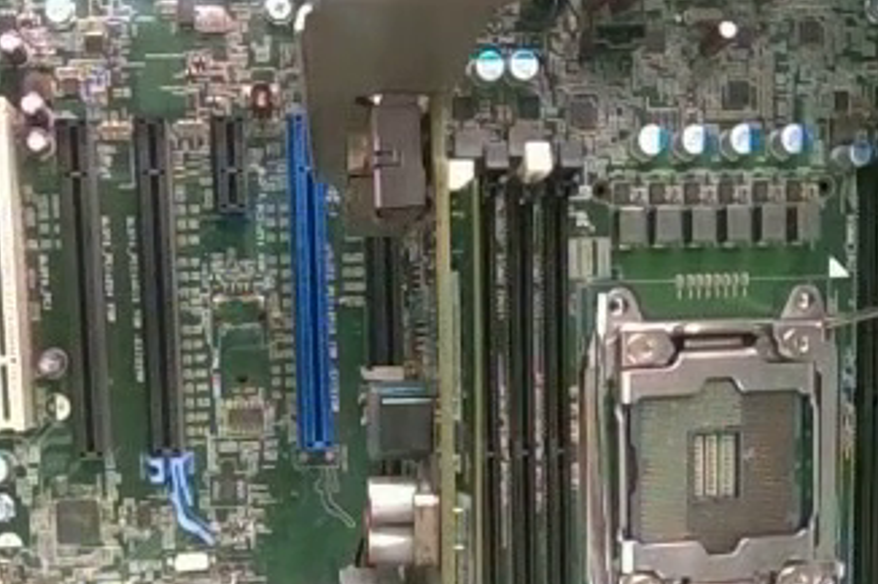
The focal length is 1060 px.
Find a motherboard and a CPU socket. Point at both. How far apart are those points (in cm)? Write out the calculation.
Motherboard: at (152, 353), depth ≈ 28.8 cm
CPU socket: at (706, 429), depth ≈ 30.5 cm
Difference in the image plane ≈ 15.8 cm
Depth difference = 30.5 − 28.8 = 1.7 cm
Distance = √(difference in the image plane² + depth difference²) = √(15.8² + 1.7²) = 15.9 cm
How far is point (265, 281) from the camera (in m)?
0.293
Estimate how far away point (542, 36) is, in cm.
29.2
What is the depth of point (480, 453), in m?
0.297
